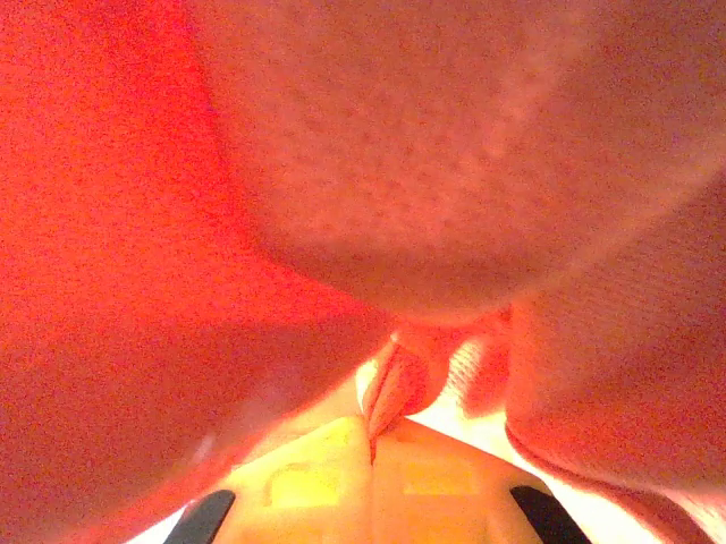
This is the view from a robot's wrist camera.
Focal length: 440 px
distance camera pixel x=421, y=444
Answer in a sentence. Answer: From the lens, pixel x=421, y=444 is about 77 millimetres away.
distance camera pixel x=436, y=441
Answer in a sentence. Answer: From the lens, pixel x=436, y=441 is about 78 millimetres away.
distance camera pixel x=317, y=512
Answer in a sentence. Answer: From the lens, pixel x=317, y=512 is about 59 millimetres away.
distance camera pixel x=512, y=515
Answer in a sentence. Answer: From the lens, pixel x=512, y=515 is about 57 millimetres away.
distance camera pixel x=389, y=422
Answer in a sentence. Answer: From the lens, pixel x=389, y=422 is about 85 millimetres away.
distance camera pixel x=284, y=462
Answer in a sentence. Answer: From the lens, pixel x=284, y=462 is about 71 millimetres away.
